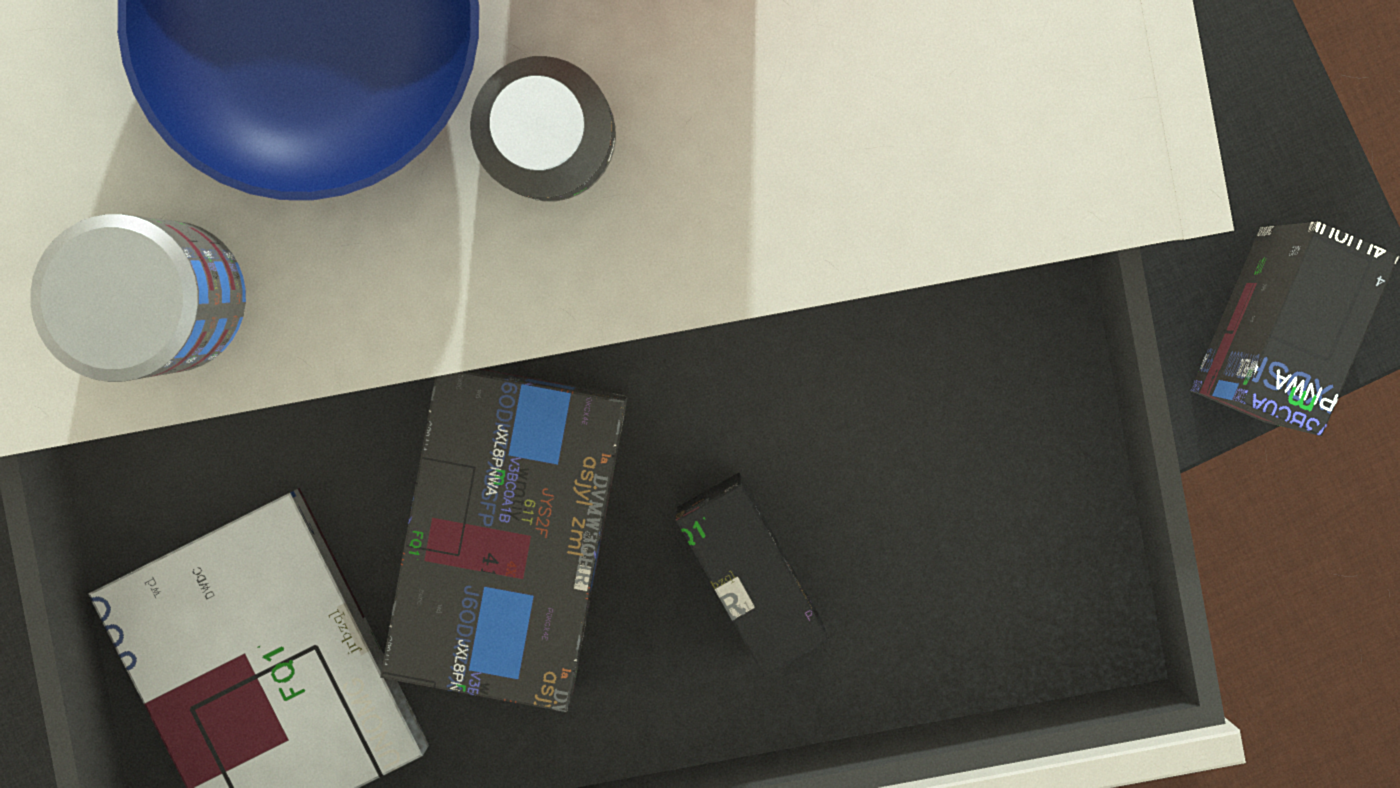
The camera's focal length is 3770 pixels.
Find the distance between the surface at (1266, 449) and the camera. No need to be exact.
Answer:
2.6 m.
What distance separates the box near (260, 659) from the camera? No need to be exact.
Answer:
1.4 m.
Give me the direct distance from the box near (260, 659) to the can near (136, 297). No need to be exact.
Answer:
0.3 m.
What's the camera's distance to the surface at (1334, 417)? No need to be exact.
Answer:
2.6 m.
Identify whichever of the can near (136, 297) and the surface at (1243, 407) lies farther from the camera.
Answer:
The surface at (1243, 407).
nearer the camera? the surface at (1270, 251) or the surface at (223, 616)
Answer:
The surface at (223, 616).
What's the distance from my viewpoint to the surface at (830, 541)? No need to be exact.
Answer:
1.5 m.
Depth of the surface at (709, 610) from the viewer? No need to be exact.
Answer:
1.5 m.
